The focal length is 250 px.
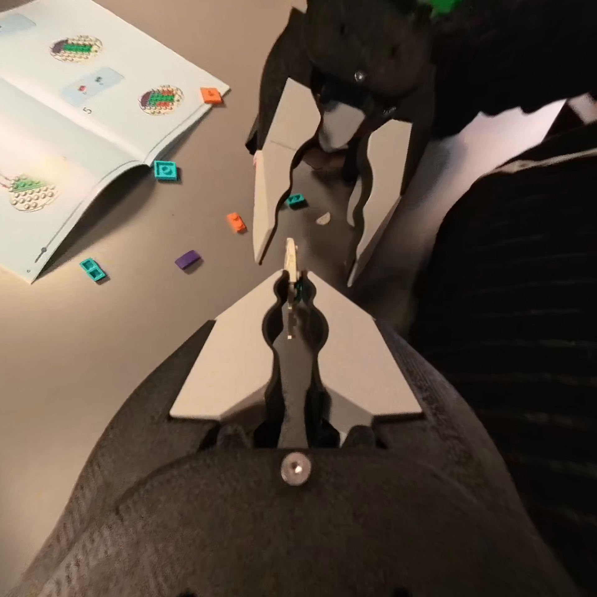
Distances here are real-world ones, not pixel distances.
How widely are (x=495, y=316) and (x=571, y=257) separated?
0.039 m

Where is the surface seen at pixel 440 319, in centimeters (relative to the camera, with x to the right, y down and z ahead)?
(8.9, 1.3, 15.8)

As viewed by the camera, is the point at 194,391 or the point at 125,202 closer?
the point at 194,391

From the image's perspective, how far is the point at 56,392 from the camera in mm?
153

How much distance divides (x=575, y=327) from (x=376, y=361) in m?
0.092

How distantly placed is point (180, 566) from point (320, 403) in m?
0.045

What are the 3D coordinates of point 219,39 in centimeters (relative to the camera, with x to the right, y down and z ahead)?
(-8.4, -27.8, 26.9)

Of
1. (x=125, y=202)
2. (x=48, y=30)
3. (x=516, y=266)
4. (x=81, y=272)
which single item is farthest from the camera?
(x=48, y=30)

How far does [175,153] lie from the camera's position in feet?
0.716

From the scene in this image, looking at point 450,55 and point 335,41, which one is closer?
point 335,41

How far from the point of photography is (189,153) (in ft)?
0.726

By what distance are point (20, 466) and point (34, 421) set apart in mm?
23

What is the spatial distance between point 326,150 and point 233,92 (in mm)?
146

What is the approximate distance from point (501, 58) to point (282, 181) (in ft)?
0.749

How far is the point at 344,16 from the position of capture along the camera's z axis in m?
0.133

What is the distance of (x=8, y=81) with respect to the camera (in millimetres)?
191

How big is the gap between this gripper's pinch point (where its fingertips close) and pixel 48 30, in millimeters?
313

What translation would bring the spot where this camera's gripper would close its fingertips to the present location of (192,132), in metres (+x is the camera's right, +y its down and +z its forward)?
(-0.097, -0.136, 0.076)

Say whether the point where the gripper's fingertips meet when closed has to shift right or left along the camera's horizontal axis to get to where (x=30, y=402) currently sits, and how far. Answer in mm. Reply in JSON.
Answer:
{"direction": "left", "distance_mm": 159}

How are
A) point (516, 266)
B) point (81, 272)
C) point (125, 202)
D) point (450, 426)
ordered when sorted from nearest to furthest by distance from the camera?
point (450, 426) < point (516, 266) < point (81, 272) < point (125, 202)

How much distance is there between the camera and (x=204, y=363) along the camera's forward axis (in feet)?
0.256

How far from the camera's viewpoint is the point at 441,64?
0.702 feet

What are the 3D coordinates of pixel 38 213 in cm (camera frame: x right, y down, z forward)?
(-17.4, -5.7, 16.7)

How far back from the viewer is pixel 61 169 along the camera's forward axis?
17.2 centimetres

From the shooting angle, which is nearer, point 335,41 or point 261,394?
point 261,394

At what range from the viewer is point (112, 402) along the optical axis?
15.8cm

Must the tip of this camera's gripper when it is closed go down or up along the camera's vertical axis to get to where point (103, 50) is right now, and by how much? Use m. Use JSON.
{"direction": "up", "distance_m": 0.209}
